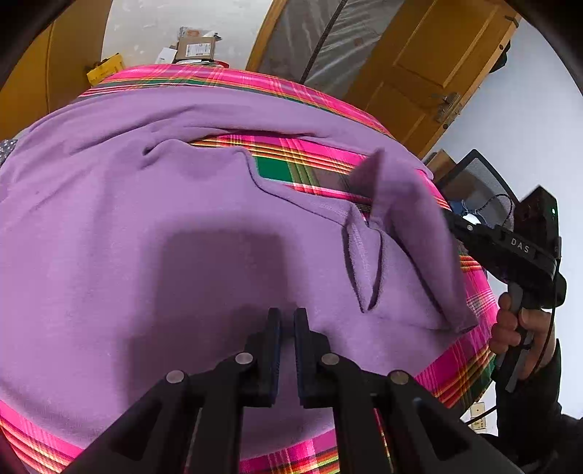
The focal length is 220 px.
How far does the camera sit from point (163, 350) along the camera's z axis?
0.095 meters

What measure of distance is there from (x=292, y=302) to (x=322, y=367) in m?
0.068

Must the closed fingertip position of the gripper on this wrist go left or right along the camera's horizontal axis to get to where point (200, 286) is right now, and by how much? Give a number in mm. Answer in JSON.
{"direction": "left", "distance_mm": 51}

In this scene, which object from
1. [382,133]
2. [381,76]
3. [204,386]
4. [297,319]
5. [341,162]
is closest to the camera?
[204,386]

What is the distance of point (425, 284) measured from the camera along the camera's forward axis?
18.6cm

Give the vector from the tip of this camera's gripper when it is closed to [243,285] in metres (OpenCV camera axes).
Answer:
(-0.027, -0.017, 0.002)

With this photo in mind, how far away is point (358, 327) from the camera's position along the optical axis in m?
0.144

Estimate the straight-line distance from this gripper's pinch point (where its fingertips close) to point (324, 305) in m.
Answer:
0.028

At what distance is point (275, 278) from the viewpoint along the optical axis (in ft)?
0.471

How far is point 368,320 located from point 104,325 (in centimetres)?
17.0

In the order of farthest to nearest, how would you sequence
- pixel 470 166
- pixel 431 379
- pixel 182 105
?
pixel 470 166
pixel 182 105
pixel 431 379

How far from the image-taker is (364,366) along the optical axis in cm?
12.8

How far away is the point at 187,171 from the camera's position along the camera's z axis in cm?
16.2

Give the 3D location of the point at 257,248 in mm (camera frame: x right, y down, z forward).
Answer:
(-21, -4, 150)

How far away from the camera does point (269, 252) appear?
0.499 feet

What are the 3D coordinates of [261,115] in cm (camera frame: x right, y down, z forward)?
(-3.7, -18.2, 24.8)

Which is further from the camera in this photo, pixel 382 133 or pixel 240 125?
pixel 382 133

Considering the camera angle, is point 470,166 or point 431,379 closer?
point 431,379

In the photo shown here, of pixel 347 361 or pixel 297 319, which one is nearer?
pixel 347 361

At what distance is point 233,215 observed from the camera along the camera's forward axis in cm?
15.7

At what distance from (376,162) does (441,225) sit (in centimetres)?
8.6

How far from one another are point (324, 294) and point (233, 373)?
9.4 cm

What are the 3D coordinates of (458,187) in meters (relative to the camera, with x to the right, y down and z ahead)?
(0.759, -0.302, 0.754)

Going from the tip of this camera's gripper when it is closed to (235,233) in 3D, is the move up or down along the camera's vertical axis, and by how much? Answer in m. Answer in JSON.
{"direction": "up", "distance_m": 0.049}

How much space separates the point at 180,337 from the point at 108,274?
0.194 ft

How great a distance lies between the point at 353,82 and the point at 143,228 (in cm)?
194.9

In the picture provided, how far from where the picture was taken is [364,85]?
47.97 inches
